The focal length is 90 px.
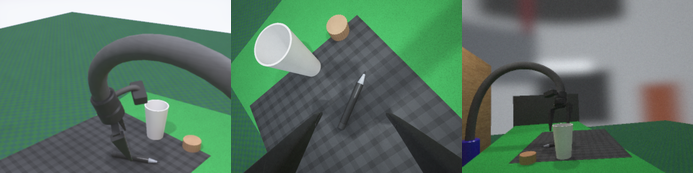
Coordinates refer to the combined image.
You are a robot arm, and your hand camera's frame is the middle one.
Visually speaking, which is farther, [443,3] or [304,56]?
[443,3]

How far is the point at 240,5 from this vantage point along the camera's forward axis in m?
1.599

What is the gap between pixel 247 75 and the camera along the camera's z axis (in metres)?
0.311

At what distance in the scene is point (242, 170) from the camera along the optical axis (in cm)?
112.1

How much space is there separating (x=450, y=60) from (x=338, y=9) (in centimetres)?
29.5

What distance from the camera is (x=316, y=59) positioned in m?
0.233

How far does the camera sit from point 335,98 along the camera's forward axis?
23.2 cm

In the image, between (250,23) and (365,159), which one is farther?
(250,23)

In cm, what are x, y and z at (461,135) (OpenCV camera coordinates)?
(20.6, 8.8, 16.9)

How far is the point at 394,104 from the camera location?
20.0 centimetres

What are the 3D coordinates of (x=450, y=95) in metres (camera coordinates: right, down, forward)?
(0.199, 0.018, 0.181)

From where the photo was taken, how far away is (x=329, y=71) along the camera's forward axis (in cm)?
24.5

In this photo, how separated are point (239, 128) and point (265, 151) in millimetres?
528

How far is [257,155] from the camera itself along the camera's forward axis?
110.3cm

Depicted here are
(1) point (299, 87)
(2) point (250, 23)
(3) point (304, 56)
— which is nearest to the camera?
(3) point (304, 56)

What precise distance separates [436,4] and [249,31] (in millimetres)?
2214

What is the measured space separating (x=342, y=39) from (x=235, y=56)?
209.3 cm
